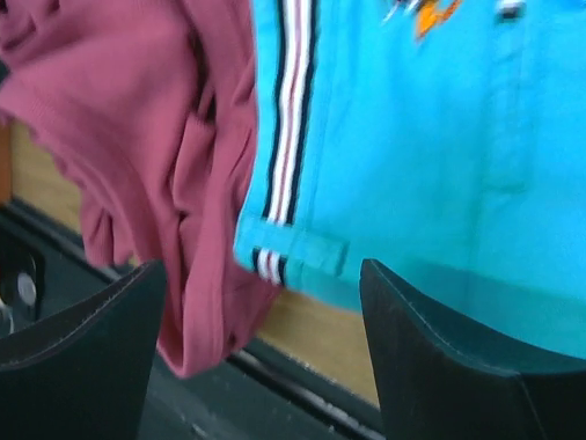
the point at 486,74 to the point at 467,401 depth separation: 93mm.
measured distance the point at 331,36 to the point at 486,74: 60mm.
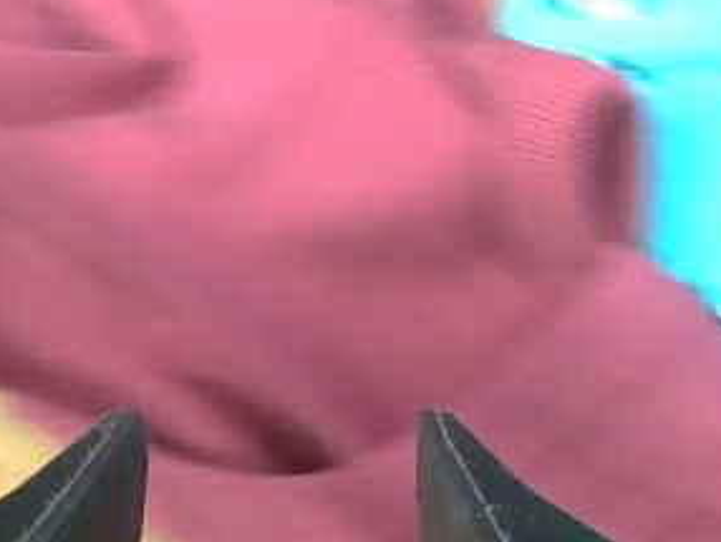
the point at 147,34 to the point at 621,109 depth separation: 76mm.
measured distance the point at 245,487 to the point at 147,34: 129mm.
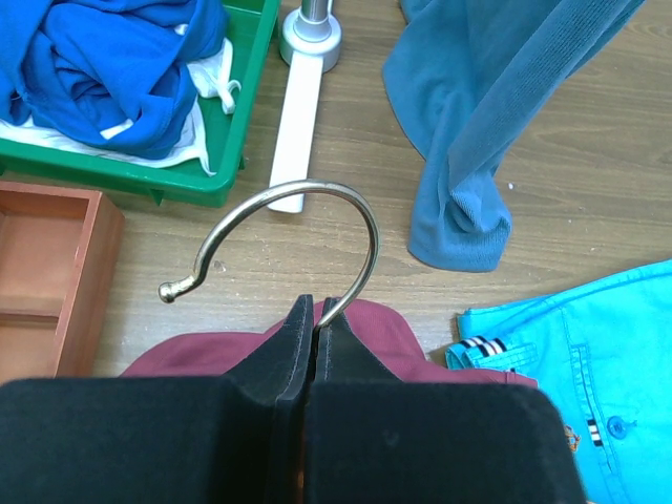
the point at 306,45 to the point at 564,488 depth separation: 350mm.
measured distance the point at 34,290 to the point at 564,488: 373mm.
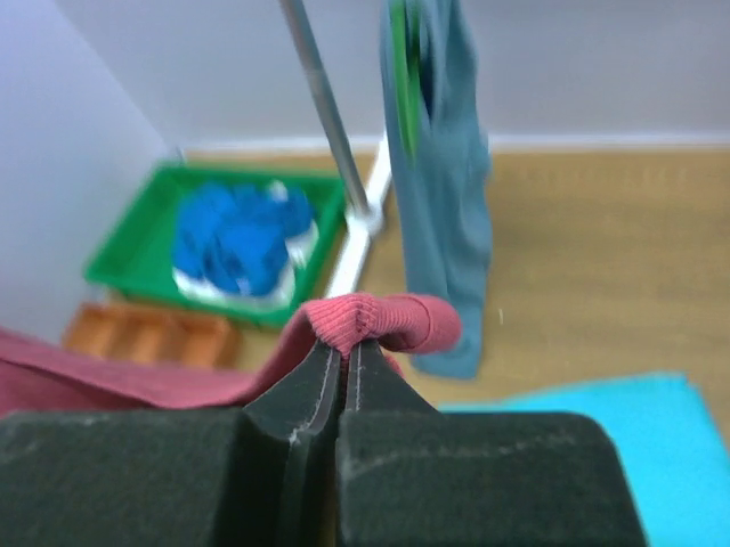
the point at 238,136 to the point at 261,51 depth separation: 167mm.
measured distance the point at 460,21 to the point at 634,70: 392mm.
